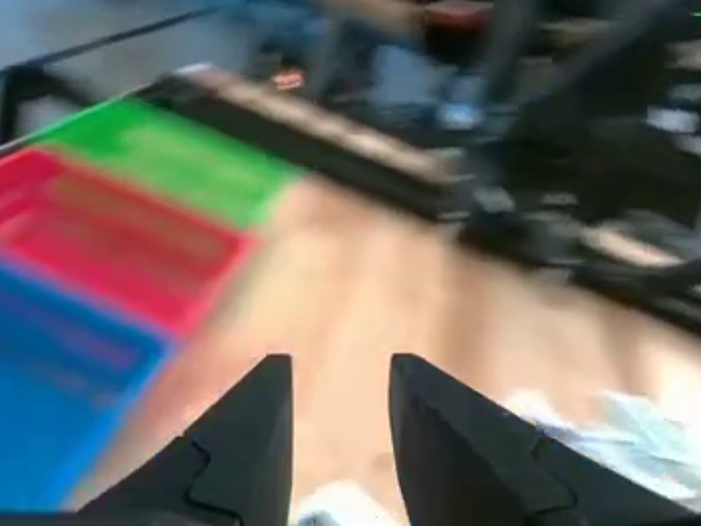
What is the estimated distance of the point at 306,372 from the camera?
1.271 feet

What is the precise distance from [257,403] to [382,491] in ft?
0.881

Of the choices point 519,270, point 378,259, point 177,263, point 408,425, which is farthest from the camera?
point 519,270

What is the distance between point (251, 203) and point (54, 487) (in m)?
0.310

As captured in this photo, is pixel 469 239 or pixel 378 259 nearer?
pixel 378 259

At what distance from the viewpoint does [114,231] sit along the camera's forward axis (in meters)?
0.391

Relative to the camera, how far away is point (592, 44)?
0.298 metres

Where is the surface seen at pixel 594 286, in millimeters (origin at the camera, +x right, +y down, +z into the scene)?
(227, 23, 627)

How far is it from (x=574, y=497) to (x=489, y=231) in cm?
57.4

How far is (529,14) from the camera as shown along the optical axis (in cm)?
32.0

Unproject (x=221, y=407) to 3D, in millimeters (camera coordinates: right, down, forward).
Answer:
(-17, 19, 81)

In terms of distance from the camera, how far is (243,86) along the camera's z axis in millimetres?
777

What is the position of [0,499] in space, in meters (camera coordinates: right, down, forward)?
(-0.143, 0.097, 0.247)

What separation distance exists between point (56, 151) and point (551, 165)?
42.0 cm

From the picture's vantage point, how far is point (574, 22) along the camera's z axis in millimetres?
334

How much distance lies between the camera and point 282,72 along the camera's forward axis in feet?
7.833

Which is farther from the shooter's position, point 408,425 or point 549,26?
point 549,26

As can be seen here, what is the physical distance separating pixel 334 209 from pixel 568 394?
249mm

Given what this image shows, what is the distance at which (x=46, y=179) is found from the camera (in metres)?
0.386

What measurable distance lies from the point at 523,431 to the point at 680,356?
1.874 feet

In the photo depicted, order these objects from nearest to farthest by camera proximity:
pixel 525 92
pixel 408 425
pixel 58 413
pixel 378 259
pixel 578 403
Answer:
pixel 408 425 < pixel 58 413 < pixel 525 92 < pixel 578 403 < pixel 378 259

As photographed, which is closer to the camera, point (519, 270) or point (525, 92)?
point (525, 92)

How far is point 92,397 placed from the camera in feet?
0.982
